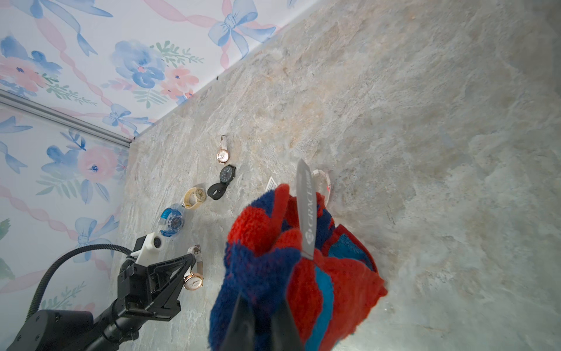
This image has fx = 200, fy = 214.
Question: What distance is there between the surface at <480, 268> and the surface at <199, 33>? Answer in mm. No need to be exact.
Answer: 681 mm

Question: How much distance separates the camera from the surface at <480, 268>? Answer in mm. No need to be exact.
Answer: 223 mm

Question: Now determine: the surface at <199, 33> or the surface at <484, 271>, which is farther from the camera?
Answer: the surface at <199, 33>

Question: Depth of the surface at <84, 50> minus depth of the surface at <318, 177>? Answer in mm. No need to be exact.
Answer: 182 mm

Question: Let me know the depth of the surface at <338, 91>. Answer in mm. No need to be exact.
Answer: 370 mm

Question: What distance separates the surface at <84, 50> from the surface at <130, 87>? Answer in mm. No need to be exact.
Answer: 130 mm

